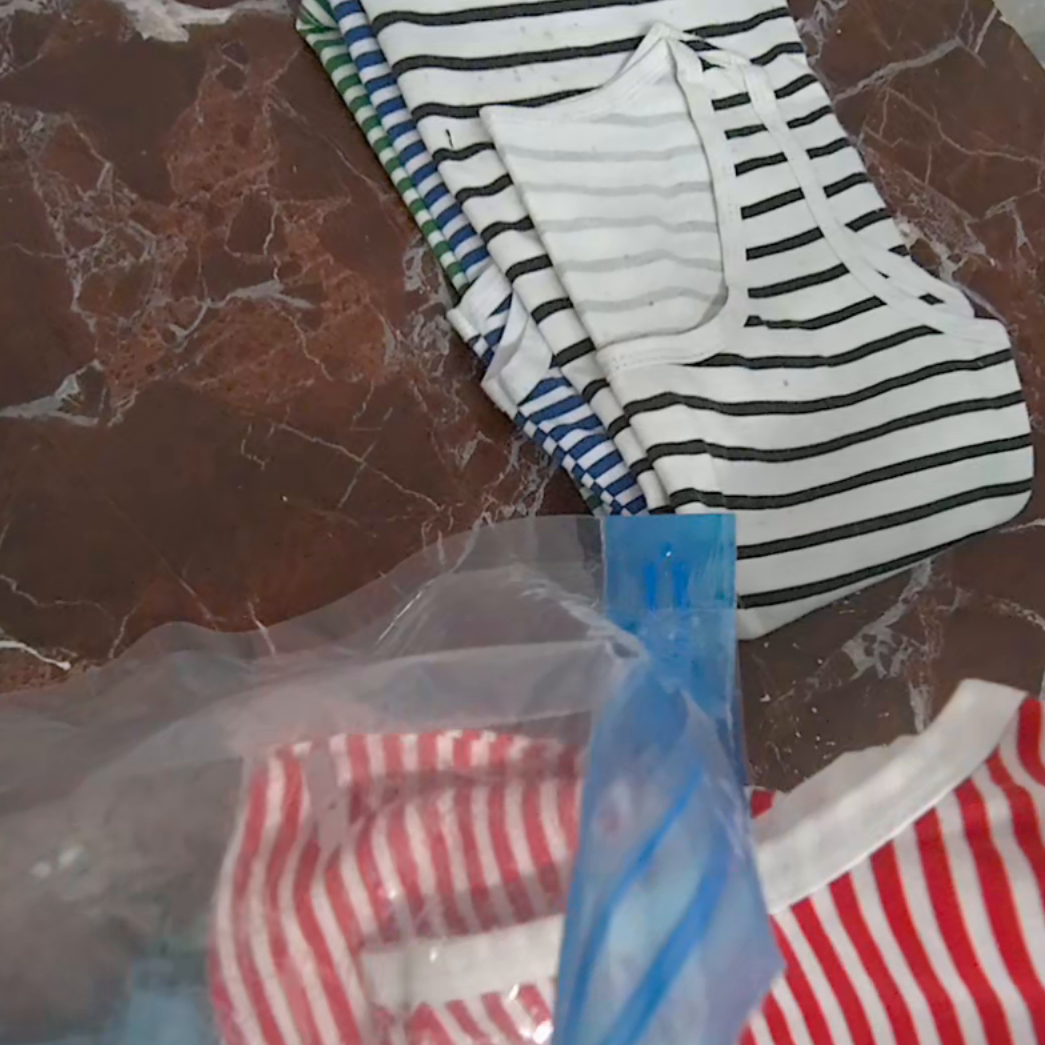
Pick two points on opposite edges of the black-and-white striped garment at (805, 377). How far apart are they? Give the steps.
Real span ≈ 24.2 cm
Endpoints: (645, 40), (897, 570)
Span in pixels = √((897 − 645)² + (570 − 40)²) = 587 px
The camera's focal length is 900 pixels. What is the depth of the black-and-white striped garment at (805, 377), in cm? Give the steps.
Depth = focal length × real span / span in pixels = 900 × 24.2 / 587 = 37.1 cm
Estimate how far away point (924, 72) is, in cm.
48.5
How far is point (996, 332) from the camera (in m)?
0.398
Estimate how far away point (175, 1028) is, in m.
0.239
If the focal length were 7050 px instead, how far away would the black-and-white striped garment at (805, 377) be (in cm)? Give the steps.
Depth = focal length × real span / span in pixels = 7050 × 24.2 / 587 = 290.6 cm
